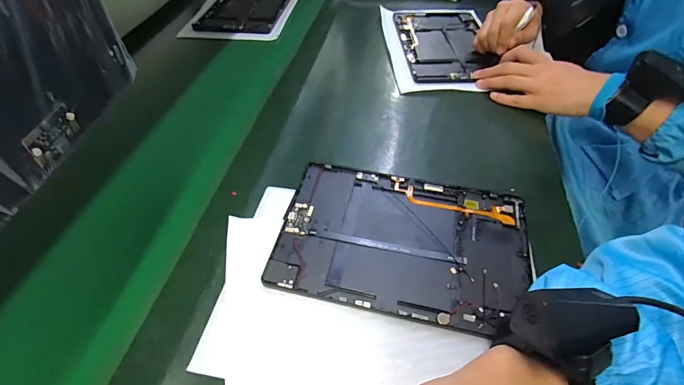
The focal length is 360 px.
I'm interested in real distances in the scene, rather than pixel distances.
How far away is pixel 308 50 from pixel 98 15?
424 millimetres

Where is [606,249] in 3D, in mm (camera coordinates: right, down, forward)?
(238, 51, 326)

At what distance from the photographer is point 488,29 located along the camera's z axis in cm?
57.5

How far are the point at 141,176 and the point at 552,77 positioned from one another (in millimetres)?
552

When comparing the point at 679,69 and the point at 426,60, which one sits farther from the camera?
the point at 426,60

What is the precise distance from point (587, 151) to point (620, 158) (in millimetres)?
56

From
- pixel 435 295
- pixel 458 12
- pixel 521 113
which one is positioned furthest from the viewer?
pixel 458 12

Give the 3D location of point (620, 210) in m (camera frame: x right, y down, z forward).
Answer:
(0.485, 0.031, 0.629)

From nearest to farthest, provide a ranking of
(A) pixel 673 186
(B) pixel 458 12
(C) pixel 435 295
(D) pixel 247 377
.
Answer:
1. (D) pixel 247 377
2. (C) pixel 435 295
3. (A) pixel 673 186
4. (B) pixel 458 12

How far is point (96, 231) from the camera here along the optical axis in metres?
0.379

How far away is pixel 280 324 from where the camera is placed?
305 millimetres

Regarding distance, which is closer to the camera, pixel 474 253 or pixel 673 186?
pixel 474 253

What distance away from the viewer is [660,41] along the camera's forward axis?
506 mm

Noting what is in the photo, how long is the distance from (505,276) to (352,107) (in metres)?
0.309

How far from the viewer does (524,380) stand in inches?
8.81

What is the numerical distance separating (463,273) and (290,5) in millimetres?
676

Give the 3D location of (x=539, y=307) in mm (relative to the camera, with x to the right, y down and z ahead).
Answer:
(113, 66, 207)

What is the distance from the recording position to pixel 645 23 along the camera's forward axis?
1.785ft

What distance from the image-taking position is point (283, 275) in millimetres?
328

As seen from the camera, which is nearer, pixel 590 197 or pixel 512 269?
pixel 512 269

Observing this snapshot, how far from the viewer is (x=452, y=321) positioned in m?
0.302

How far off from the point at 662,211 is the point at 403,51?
1.668 feet

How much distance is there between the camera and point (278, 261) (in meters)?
0.337
